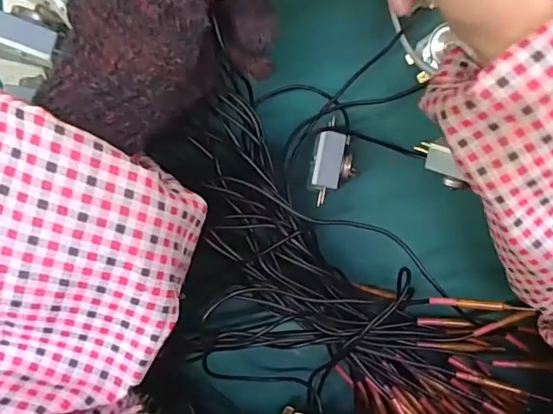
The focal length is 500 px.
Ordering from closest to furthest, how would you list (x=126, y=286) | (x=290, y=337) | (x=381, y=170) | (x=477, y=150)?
1. (x=477, y=150)
2. (x=126, y=286)
3. (x=290, y=337)
4. (x=381, y=170)

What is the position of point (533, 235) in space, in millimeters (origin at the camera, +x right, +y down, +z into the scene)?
(131, 15, 237)

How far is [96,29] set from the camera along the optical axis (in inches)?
9.47

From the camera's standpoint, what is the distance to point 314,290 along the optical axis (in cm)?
32.5

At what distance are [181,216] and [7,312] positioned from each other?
3.54 inches

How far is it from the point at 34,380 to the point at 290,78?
0.783 feet

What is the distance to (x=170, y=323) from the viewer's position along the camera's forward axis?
269 millimetres

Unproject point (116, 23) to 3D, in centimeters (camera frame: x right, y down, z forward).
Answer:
(-6.7, -7.8, 23.8)

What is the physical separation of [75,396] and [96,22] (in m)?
0.176

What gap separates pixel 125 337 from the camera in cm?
26.6

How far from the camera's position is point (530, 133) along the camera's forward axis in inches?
8.40

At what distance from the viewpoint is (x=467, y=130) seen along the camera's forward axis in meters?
0.227

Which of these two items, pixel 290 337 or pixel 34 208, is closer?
pixel 34 208

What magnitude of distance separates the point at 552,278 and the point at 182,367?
0.278 m

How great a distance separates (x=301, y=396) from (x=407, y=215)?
0.507 ft

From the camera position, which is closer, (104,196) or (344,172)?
(104,196)

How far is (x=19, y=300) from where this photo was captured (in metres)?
0.244

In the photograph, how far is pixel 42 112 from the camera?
238mm

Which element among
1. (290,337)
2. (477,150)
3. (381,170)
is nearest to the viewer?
(477,150)

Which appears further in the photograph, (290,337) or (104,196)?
(290,337)

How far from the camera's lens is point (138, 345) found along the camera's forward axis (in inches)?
10.48

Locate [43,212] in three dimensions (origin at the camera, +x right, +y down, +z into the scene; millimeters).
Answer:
(-100, 4, 237)

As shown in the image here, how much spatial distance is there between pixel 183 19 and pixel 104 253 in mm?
111
